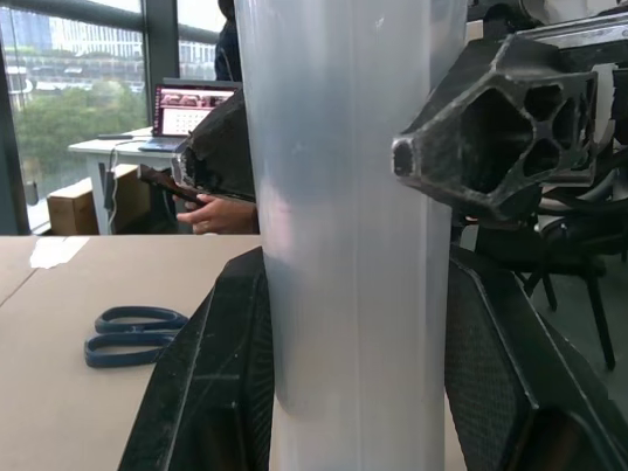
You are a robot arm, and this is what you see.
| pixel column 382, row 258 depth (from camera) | 3 inches |
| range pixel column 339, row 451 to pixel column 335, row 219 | 2 inches |
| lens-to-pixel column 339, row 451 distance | 3 inches |
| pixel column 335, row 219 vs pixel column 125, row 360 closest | pixel column 335, row 219 |
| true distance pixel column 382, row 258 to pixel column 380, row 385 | 1 inch |
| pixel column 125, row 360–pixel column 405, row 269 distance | 13 inches |
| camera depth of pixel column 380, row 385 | 3 inches |
